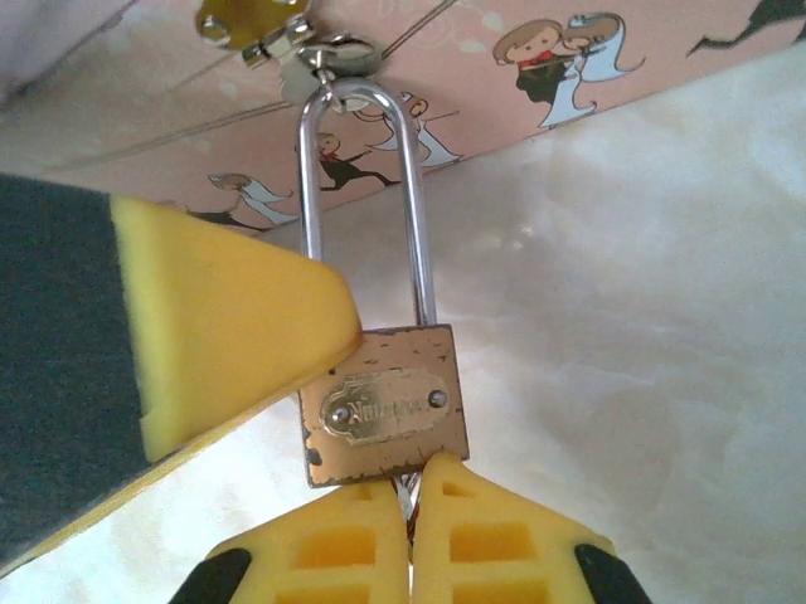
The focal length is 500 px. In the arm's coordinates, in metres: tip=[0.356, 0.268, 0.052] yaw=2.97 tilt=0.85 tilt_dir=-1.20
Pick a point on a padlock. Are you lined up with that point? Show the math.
Padlock: pixel (384, 409)
Where the gripper would land if lowered straight down: (485, 477)
Error right in the picture: about 0.001 m
Error up in the picture: about 0.015 m
Picture right, in the arm's axes = (cos(yaw), sin(yaw)) = (cos(2.97), sin(2.97)) = (-0.985, 0.171)
Picture up, in the arm's axes = (-sin(yaw), cos(yaw)) = (-0.171, -0.985)
Move = error right * picture right + error up * picture up = 0.001 * (-0.985, 0.171) + 0.015 * (-0.171, -0.985) = (-0.004, -0.015) m
Goal = tip + move = (0.356, 0.268) + (-0.004, -0.015) = (0.352, 0.253) m
Length of the move = sqrt((-0.004)^2 + (-0.015)^2) = 0.016 m
Lined up (within 0.02 m)? 0.016 < 0.02, so yes
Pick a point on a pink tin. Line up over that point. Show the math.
Pink tin: pixel (693, 50)
Where the gripper would land if lowered straight down: (485, 477)
Error right in the picture: about 0.059 m
Error up in the picture: about 0.092 m
Picture right, in the arm's axes = (cos(yaw), sin(yaw)) = (cos(2.97), sin(2.97)) = (-0.985, 0.171)
Picture up, in the arm's axes = (-sin(yaw), cos(yaw)) = (-0.171, -0.985)
Move = error right * picture right + error up * picture up = 0.059 * (-0.985, 0.171) + 0.092 * (-0.171, -0.985) = (-0.074, -0.081) m
Goal = tip + move = (0.356, 0.268) + (-0.074, -0.081) = (0.282, 0.187) m
Length of the move = sqrt((-0.074)^2 + (-0.081)^2) = 0.110 m
Lined up to begin with (within 0.02 m)? 0.110 >= 0.02, so no
